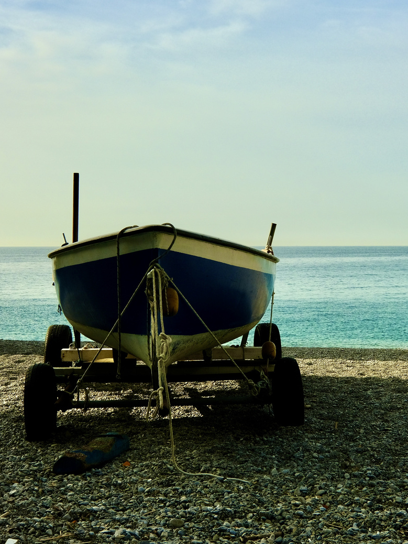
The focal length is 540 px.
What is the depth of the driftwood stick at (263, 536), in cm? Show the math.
Opposite edges: (240, 539), (281, 533)
Physical span ~ 24.2 cm
Span in pixels = sqrt((281 - 240)**2 + (539 - 533)**2) = 41 px
Distance from the camera = focal length * physical span / span in pixels = 540 * 24.2 / 41 = 318.7 cm
